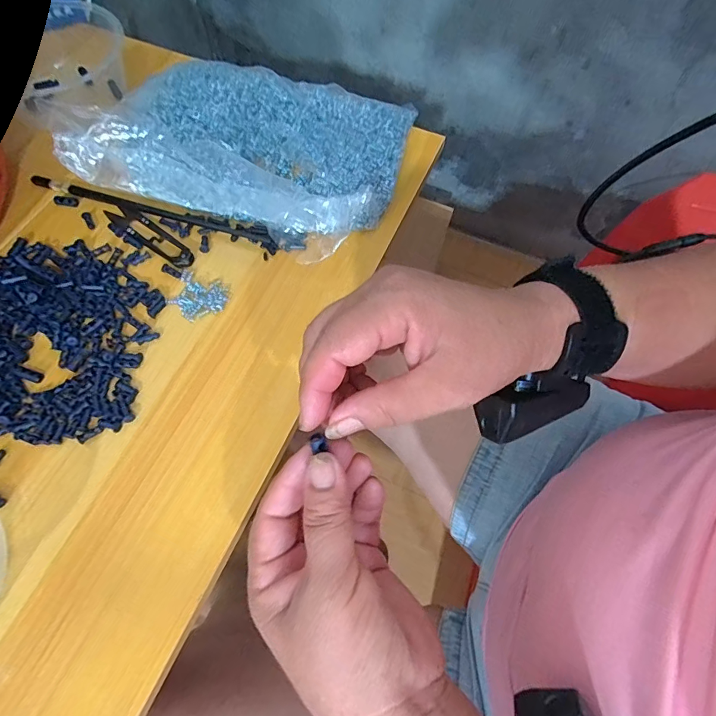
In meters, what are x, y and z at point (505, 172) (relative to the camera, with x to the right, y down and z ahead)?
(0.266, -0.336, 0.781)

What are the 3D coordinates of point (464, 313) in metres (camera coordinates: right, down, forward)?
(0.045, -0.019, 0.183)

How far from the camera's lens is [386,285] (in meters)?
0.184

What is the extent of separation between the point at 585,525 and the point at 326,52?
794 mm

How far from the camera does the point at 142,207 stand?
0.368 m

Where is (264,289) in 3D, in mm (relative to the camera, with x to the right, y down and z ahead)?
(-74, -54, 344)

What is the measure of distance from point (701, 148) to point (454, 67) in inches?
14.94

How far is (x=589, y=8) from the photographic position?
538mm

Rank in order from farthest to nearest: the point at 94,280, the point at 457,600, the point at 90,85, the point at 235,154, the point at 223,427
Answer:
1. the point at 457,600
2. the point at 90,85
3. the point at 235,154
4. the point at 94,280
5. the point at 223,427

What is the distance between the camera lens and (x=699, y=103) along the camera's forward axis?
1.942ft

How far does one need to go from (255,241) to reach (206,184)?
0.196ft

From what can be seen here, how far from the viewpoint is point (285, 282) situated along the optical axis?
13.68 inches

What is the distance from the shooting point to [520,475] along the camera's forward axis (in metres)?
0.353

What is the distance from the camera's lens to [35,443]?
283 mm

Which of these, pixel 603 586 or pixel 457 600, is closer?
pixel 603 586

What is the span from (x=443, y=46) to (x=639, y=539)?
0.709 m

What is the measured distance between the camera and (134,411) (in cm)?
29.8

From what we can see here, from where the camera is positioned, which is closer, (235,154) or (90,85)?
(235,154)

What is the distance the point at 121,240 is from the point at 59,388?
131 millimetres

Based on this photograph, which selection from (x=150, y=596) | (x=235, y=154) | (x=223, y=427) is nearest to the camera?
(x=150, y=596)

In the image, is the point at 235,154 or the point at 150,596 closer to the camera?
the point at 150,596

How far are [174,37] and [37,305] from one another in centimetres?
62.2

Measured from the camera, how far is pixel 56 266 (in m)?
0.337
